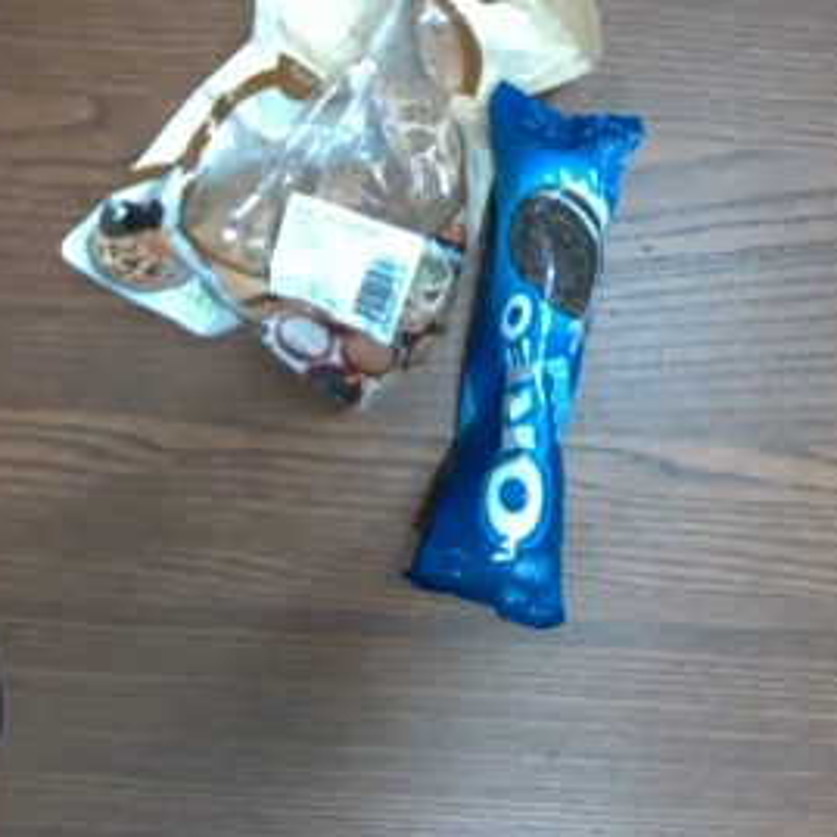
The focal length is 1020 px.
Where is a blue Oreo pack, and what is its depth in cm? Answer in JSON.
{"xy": [493, 542], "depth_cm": 36.0}
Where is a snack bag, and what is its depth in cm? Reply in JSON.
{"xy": [424, 1], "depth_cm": 36.7}
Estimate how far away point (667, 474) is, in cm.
40.3
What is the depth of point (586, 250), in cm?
37.0
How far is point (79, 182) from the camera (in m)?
0.396
